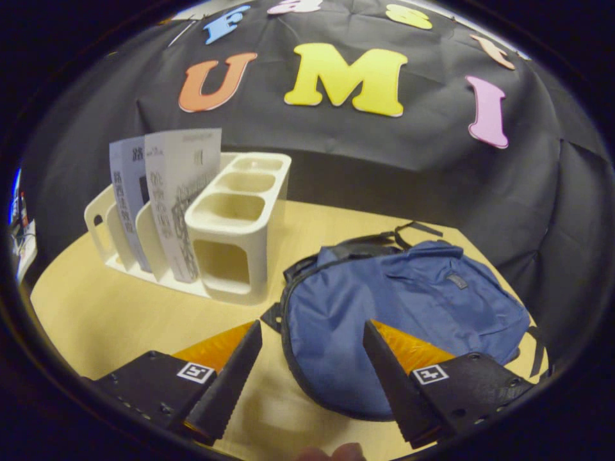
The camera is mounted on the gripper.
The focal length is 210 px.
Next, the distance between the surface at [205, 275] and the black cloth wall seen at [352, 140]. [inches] Best guess: 22.5 inches.
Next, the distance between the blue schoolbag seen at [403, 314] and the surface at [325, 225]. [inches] Best guess: 14.9 inches.
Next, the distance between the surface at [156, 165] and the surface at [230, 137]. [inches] Best guess: 21.0 inches.
